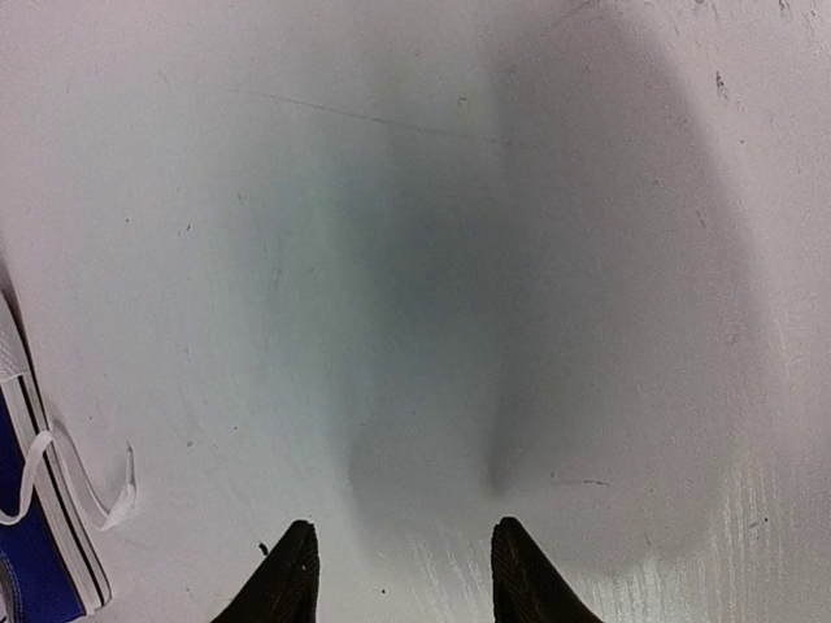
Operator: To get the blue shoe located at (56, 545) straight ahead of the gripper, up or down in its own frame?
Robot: Down.
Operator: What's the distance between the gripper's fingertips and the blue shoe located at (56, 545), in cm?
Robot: 26 cm.
